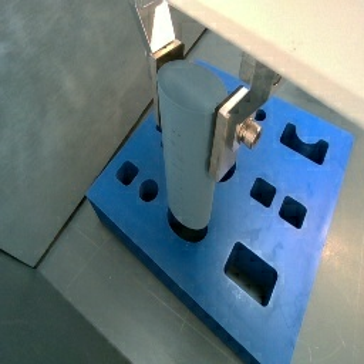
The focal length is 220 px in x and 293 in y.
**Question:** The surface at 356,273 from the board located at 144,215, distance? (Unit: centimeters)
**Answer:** 23.8 centimeters

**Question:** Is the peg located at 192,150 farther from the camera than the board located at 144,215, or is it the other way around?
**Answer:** The board

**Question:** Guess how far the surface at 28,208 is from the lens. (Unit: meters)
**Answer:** 0.264 meters

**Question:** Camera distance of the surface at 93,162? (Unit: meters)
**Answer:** 0.314 meters

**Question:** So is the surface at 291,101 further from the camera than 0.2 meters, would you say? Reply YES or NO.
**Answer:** YES

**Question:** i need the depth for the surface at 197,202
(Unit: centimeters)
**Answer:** 15.9 centimeters

